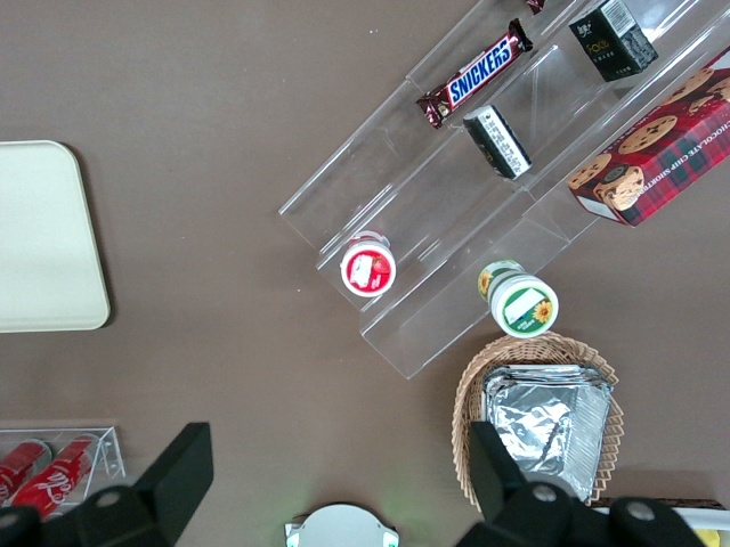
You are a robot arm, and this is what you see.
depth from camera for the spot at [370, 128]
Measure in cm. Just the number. 55.6
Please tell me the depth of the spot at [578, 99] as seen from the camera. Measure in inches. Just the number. 21.8
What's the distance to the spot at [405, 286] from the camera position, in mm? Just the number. 557
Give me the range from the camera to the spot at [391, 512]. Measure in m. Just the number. 0.722
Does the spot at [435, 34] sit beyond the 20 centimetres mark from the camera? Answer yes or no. yes
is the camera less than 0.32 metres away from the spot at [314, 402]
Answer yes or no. no
